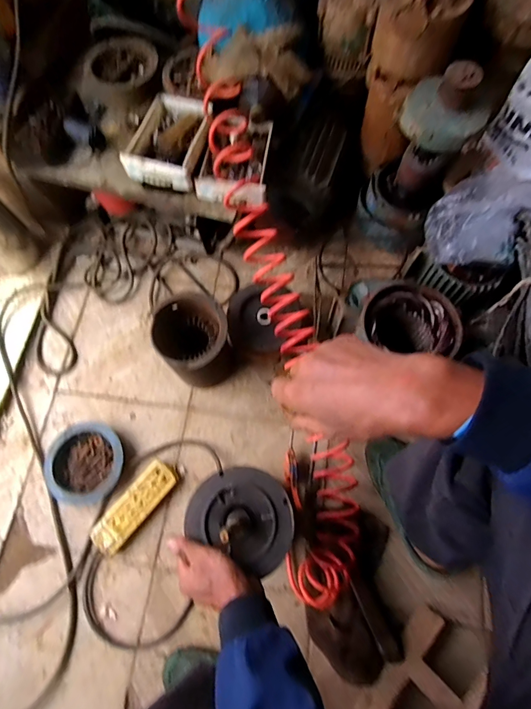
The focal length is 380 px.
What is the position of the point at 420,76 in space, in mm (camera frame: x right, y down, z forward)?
(290, -522, 713)

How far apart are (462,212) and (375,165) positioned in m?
0.29

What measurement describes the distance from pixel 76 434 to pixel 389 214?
82.9 centimetres

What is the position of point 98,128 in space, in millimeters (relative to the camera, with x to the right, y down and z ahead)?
(-343, -463, 779)

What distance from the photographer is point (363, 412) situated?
0.28 meters

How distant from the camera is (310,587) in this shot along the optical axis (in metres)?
0.66

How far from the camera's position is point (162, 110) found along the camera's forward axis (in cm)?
73.9

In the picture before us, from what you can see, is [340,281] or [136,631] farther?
[340,281]

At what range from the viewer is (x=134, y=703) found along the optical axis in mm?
669

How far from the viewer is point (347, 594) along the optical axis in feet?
2.21

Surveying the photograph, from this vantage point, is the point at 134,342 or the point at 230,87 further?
the point at 134,342

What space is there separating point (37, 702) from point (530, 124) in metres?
1.38

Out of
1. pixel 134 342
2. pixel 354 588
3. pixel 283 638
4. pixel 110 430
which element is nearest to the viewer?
pixel 283 638

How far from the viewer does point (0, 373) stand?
34.06 inches

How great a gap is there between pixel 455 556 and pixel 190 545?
38.2 centimetres

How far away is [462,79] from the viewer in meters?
0.62

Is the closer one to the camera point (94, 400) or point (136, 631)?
point (136, 631)

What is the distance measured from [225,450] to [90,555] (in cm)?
32.9

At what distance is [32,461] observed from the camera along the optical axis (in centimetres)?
81.4

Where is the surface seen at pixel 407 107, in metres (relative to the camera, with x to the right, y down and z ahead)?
(0.248, -0.432, 0.666)

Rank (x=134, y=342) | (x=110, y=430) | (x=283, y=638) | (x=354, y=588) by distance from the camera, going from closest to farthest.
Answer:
(x=283, y=638)
(x=354, y=588)
(x=110, y=430)
(x=134, y=342)

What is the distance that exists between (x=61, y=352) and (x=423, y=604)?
3.003 ft

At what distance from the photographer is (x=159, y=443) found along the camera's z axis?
807mm
